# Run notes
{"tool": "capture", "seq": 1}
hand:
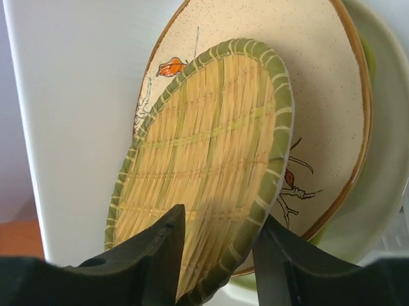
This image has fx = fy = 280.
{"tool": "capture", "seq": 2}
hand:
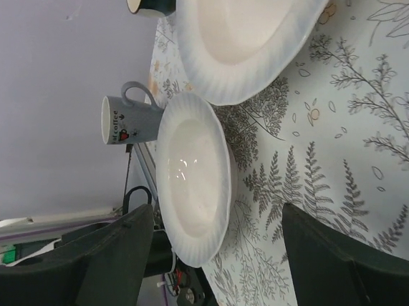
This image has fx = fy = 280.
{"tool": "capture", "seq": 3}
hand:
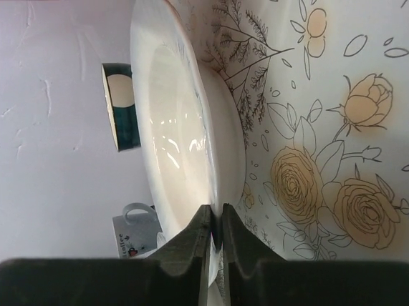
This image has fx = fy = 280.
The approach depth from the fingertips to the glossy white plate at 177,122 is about 118 mm.
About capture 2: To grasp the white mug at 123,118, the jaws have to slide left.
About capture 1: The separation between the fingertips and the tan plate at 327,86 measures 83 mm.
